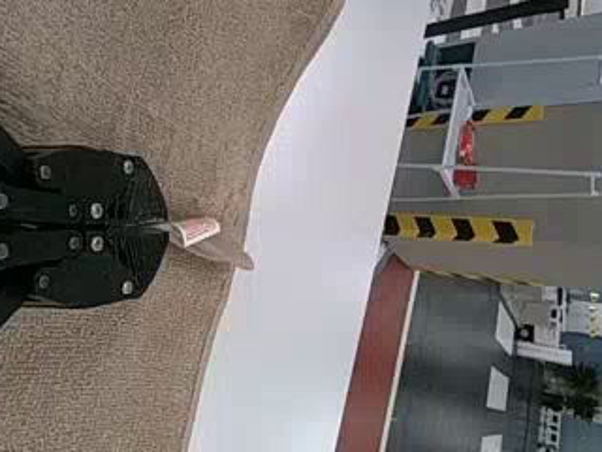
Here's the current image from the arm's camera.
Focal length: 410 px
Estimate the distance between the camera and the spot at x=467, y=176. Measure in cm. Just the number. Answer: 182.7
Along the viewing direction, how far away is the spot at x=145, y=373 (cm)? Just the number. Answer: 21.5
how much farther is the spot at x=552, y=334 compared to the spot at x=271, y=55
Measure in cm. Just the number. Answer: 746.6
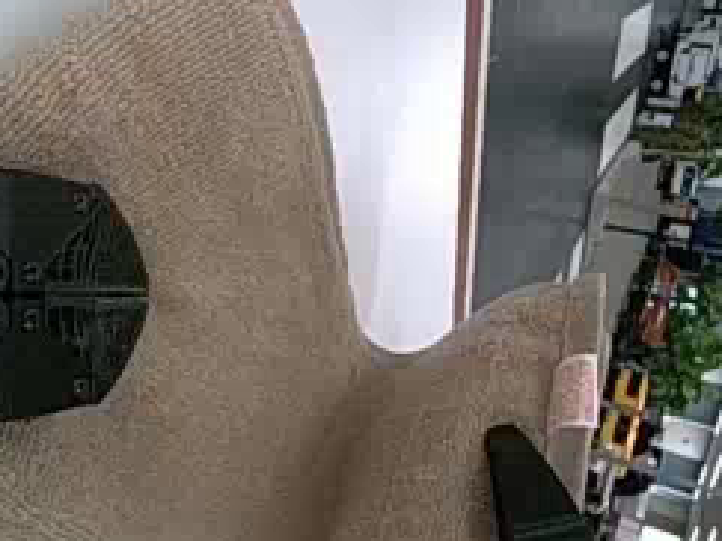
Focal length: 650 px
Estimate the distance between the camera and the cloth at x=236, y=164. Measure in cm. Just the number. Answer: 24.4
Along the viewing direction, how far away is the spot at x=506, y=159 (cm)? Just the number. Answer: 349.7
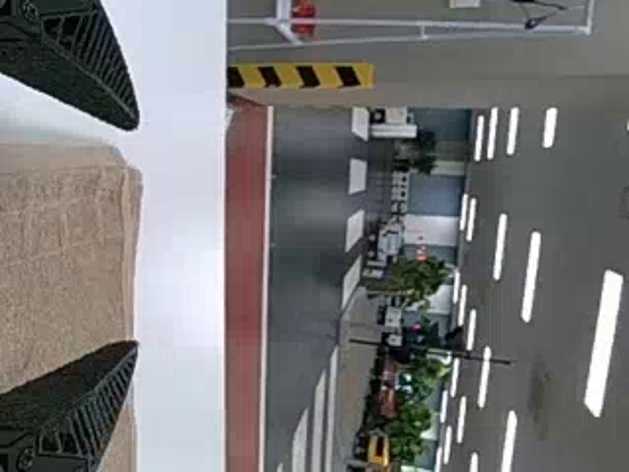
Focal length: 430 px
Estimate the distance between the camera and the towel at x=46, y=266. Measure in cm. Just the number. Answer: 26.2
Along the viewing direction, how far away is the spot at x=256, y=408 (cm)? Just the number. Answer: 334.7
